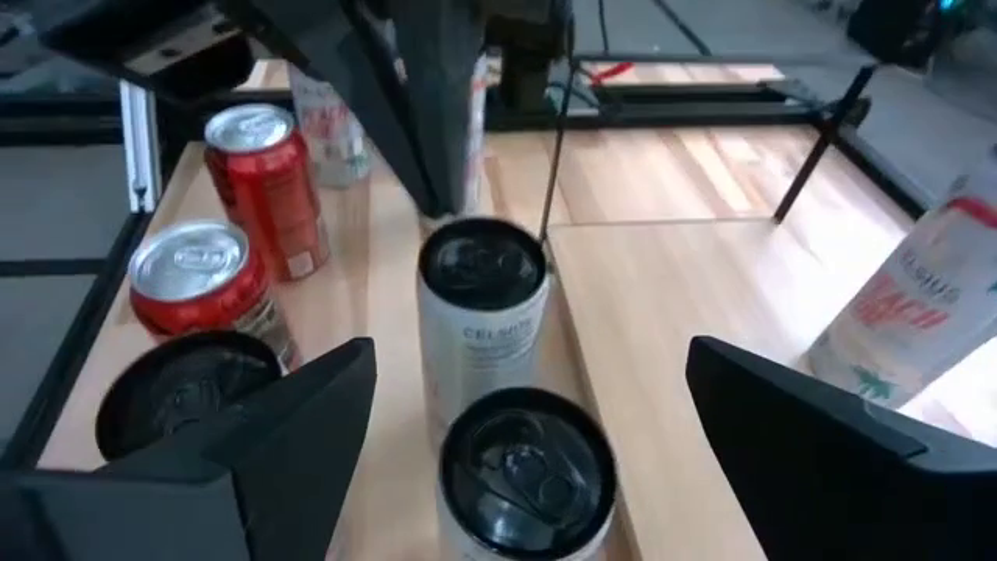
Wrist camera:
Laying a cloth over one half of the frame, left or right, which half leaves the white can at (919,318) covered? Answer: right
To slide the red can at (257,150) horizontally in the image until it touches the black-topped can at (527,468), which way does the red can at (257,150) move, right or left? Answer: right
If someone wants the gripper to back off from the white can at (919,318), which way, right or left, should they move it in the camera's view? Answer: left
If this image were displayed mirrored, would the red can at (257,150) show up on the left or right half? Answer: right
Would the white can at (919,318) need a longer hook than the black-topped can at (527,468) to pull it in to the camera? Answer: yes
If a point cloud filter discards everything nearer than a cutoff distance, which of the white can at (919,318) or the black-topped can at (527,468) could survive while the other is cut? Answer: the white can
